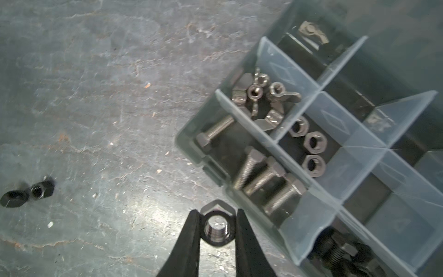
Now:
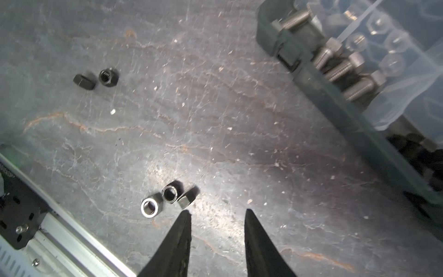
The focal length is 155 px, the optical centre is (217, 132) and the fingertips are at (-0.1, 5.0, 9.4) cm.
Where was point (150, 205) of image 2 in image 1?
out of view
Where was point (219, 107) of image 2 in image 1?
[160, 211]
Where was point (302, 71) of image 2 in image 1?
[227, 190]
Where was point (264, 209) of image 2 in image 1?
out of view
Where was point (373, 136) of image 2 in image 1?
[294, 268]
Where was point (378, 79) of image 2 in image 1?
[299, 190]
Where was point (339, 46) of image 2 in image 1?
[262, 158]
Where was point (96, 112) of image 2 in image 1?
[32, 226]
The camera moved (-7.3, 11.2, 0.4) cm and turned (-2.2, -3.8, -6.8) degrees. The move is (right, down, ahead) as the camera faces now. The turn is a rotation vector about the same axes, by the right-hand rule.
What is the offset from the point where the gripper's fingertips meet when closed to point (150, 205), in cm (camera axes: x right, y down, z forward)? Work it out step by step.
Same point in image 1: out of view, so can't triangulate
Depth ≈ 20.6 cm
Right of the camera ≈ -9.0 cm
Down from the camera ≈ 9.1 cm
Offset = (right, down, depth) - fingertips = (-9.0, 9.1, 20.6) - (-0.1, 5.0, 9.4) = (-8.9, 4.1, 11.2) cm
Between the fingers? no
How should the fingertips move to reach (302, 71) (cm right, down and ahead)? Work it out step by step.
Same point in image 1: (227, 190)
Lens distortion: small
Corrected for the turn = (227, 190) rotated by (2.2, 3.8, 6.8) degrees = (231, 185)
Shift in y = 185 - 71 = 114 px
Pixels from centre = 185 - 132 = 53 px
Depth = (focal length · move down - pixels from centre · move ahead) / shift = (155 · 11.2 - 53 · 0.4) / 114 = (1736 - 21.2) / 114 = 1714.8 / 114 = 15.0 cm
Right of the camera ≈ 8.2 cm
Down from the camera ≈ -5.6 cm
Offset = (right, down, depth) - fingertips = (8.2, -5.6, 15.0) - (-0.1, 5.0, 9.4) = (8.3, -10.6, 5.6) cm
Between the fingers? no
